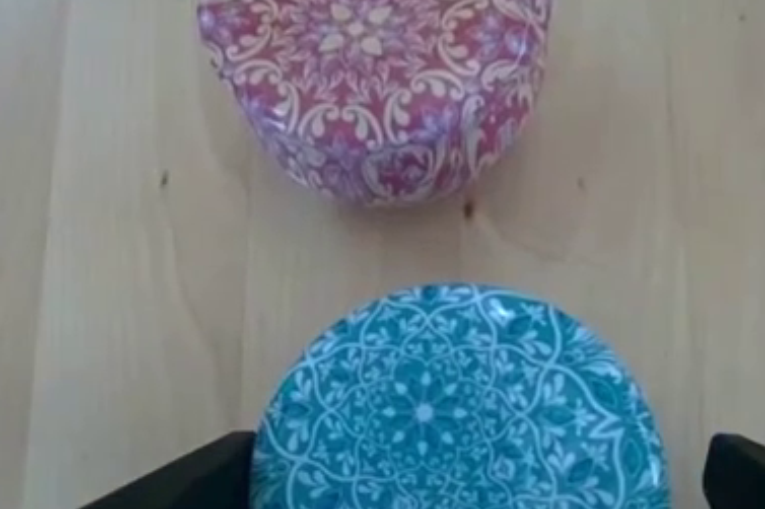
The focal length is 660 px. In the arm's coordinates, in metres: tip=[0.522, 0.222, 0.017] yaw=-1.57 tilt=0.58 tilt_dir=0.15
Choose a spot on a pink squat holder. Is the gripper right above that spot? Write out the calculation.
Pink squat holder: at (376, 82)
Spot straight below the gripper: (493, 465)
Gap right in the image ≈ -0.018 m
Gap up in the image ≈ 0.061 m
Image right, in the arm's axes = (cos(yaw), sin(yaw)) = (cos(-1.57), sin(-1.57)) = (0.001, -1.000)
Image up, in the arm's axes = (-sin(yaw), cos(yaw)) = (1.000, 0.001)
Move = gap right × image right + gap up × image up = -0.018 × (0.001, -1.000) + 0.061 × (1.000, 0.001) = (0.061, 0.018) m
Target = tip + move = (0.522, 0.222) + (0.061, 0.018) = (0.583, 0.240) m
Distance to move = √(0.061² + 0.018²) = 0.064 m
Lined up (within 0.02 m)? 0.064 ≥ 0.02, so no
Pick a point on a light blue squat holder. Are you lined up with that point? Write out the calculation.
Light blue squat holder: at (463, 499)
Spot straight below the gripper: (493, 465)
Gap right in the image ≈ -0.004 m
Gap up in the image ≈ -0.005 m
Image right, in the arm's axes = (cos(yaw), sin(yaw)) = (cos(-1.57), sin(-1.57)) = (0.001, -1.000)
Image up, in the arm's axes = (-sin(yaw), cos(yaw)) = (1.000, 0.001)
Move = gap right × image right + gap up × image up = -0.004 × (0.001, -1.000) + (-0.005) × (1.000, 0.001) = (-0.005, 0.004) m
Target = tip + move = (0.522, 0.222) + (-0.005, 0.004) = (0.517, 0.226) m
Distance to move = √((-0.005)² + 0.004²) = 0.006 m
Lined up (within 0.02 m)? 0.006 < 0.02, so yes
